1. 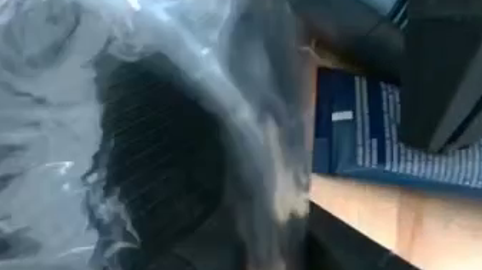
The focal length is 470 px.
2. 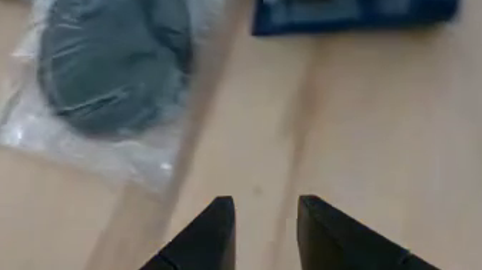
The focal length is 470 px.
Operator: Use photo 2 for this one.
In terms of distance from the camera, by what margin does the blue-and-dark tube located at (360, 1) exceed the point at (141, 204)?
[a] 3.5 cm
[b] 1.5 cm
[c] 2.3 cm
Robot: [a] 3.5 cm
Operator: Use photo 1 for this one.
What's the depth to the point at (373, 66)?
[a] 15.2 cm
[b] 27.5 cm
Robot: [a] 15.2 cm
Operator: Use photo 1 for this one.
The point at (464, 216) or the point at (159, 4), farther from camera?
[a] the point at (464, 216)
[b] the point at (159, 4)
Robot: [a] the point at (464, 216)
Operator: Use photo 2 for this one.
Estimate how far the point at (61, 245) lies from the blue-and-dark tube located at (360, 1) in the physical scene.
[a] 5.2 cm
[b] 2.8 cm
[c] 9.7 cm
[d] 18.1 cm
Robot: [d] 18.1 cm
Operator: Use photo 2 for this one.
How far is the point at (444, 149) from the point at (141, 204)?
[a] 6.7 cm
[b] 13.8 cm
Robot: [b] 13.8 cm
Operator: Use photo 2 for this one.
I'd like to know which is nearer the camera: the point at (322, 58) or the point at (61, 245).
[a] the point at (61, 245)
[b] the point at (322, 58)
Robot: [a] the point at (61, 245)
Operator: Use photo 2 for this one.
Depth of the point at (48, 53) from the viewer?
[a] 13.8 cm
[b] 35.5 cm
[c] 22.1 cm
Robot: [c] 22.1 cm
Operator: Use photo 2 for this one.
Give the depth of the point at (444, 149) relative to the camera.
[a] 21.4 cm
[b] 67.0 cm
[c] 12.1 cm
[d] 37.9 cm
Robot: [a] 21.4 cm
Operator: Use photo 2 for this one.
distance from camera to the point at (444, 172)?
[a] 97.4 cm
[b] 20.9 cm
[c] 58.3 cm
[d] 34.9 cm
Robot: [b] 20.9 cm
